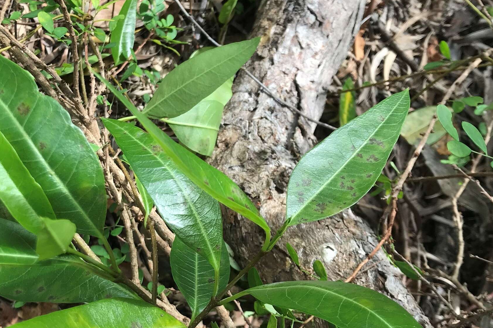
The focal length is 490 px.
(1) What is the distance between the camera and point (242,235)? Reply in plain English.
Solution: Approximately 328 millimetres.
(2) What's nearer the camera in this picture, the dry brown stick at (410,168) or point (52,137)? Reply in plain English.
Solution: Closer: point (52,137)
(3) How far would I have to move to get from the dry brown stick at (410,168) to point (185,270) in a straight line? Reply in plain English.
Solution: 184 millimetres or so.
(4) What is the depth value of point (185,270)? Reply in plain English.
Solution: It's 228 millimetres away.
